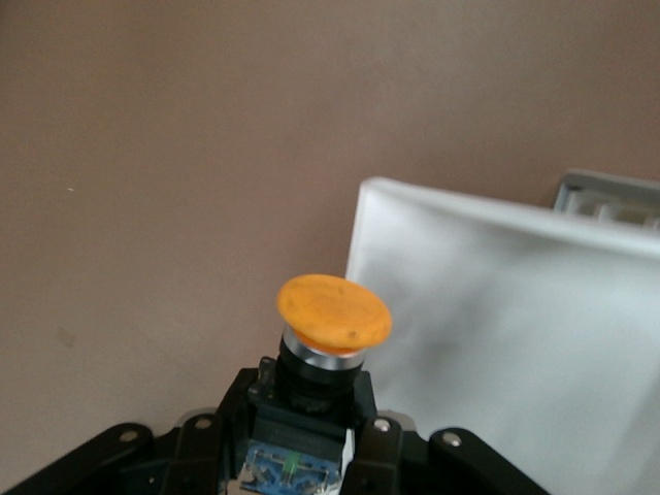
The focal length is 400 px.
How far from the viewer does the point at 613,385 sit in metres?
0.204

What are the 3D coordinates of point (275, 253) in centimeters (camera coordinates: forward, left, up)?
(45.7, 6.5, -0.5)

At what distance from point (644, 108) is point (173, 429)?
17.09 inches

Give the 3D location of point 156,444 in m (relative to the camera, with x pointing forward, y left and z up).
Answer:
(0.113, 0.050, -0.056)

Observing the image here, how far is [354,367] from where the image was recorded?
13.0 centimetres

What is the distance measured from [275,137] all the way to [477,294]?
0.945 feet

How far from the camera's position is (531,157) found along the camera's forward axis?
37.7cm

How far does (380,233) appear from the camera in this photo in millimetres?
212

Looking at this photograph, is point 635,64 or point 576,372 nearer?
point 576,372

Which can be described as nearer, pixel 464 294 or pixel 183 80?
pixel 464 294

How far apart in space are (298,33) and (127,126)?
0.221m

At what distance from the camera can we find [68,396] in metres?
0.590

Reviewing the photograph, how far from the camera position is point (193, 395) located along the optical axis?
540 mm

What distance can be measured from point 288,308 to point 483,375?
0.148m

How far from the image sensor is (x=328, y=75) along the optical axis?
0.392 m

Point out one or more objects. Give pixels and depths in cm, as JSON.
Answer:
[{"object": "orange cap", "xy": [332, 312], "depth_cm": 12.7}]

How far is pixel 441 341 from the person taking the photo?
0.226 m

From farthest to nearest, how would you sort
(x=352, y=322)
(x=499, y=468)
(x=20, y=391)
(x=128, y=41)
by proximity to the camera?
(x=20, y=391) → (x=128, y=41) → (x=352, y=322) → (x=499, y=468)
